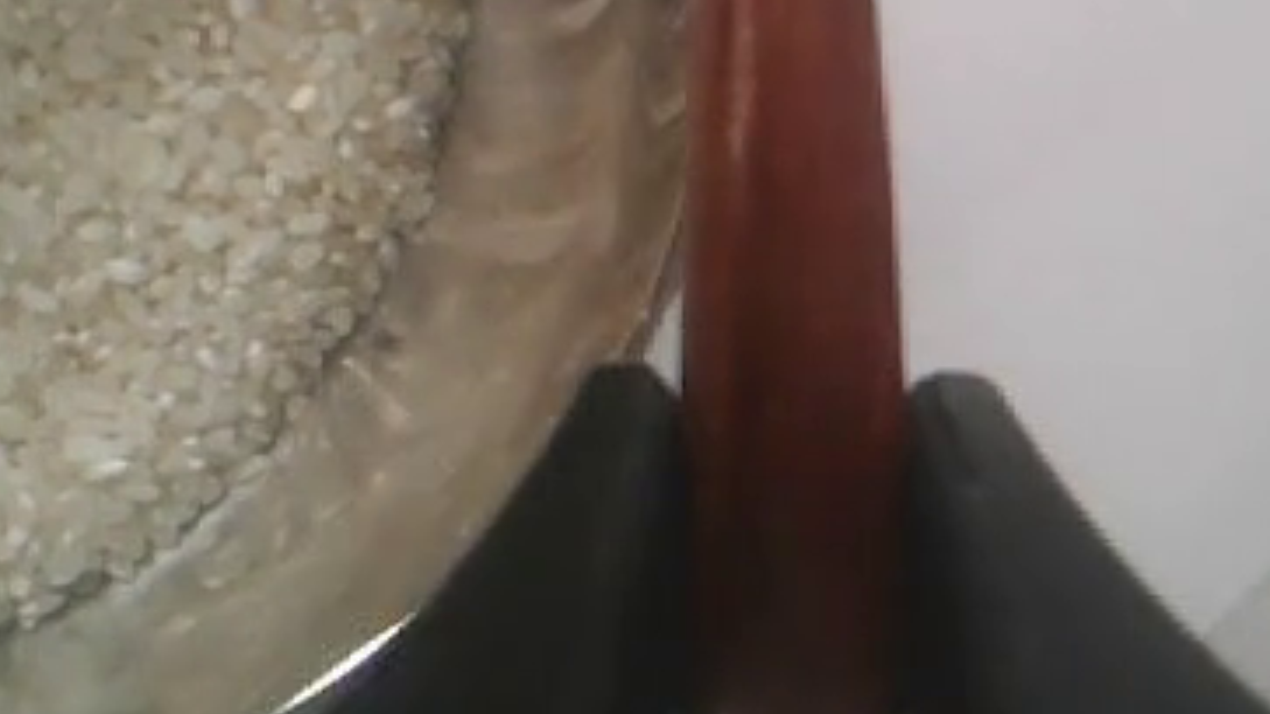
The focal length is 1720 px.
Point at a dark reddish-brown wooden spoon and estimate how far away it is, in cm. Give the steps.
Location: (792, 376)
Endpoints: (690, 89), (879, 89)
Size in the image = 879 - 690 = 189 px
True size ≈ 1.3 cm
Distance = focal length × true size / size in the image = 1720 × 1.3 / 189 = 11.8 cm
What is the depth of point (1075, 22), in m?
0.35
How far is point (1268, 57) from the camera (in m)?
0.40
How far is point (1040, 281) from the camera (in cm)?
38.1
